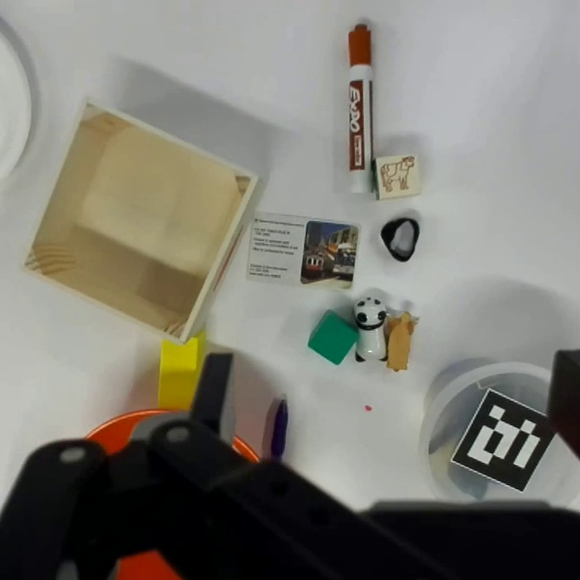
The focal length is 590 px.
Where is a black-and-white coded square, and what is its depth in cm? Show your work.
Location: (501, 438)
Edges: (486, 477), (523, 405)
Span in pixels = √((523 - 486)² + (477 - 405)²) = 81 px
Physical span ≈ 5.7 cm
Distance from the camera = focal length · physical span / span in pixels = 590 · 5.7 / 81 = 41.5 cm
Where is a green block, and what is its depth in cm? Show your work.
Location: (333, 337)
Edges: (321, 355), (345, 320)
Span in pixels = √((345 - 321)² + (355 - 320)²) = 42 px
Physical span ≈ 3.4 cm
Distance from the camera = focal length · physical span / span in pixels = 590 · 3.4 / 42 = 47.8 cm
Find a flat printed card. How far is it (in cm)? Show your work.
Location: (303, 250)
Edges: (250, 245), (355, 258)
Span in pixels = √((355 - 250)² + (258 - 245)²) = 106 px
Physical span ≈ 8.5 cm
Distance from the camera = focal length · physical span / span in pixels = 590 · 8.5 / 106 = 47.3 cm
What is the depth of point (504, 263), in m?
0.464
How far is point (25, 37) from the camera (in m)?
0.461
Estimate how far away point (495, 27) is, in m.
0.433
